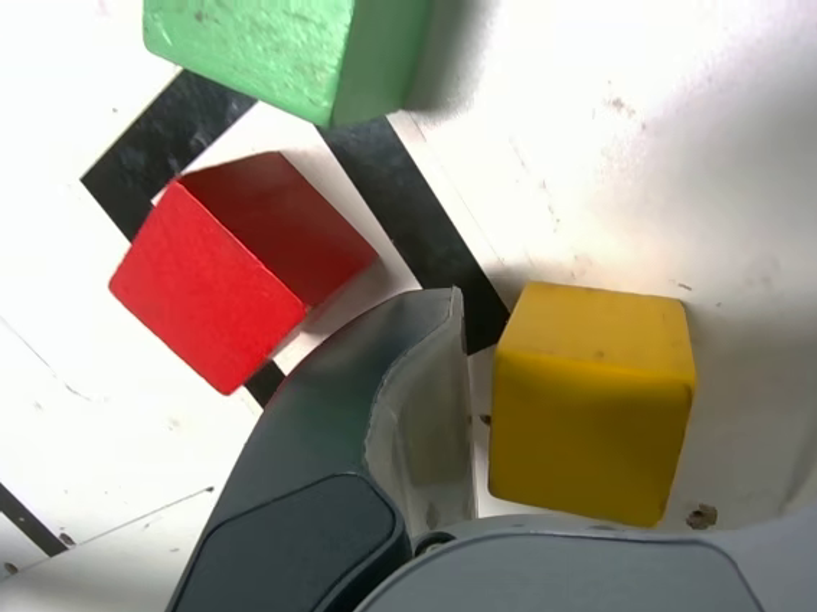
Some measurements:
Is the breadth of the yellow cube at <591, 405> smaller than 2 cm?
=> No
How far back from the lens is the yellow cube at <591, 405>? Answer in cm.
=> Approximately 11.3 cm.
How long is the yellow cube at <591, 405>, measured along its longest visible side? Answer in cm.
=> That's around 5.5 cm.
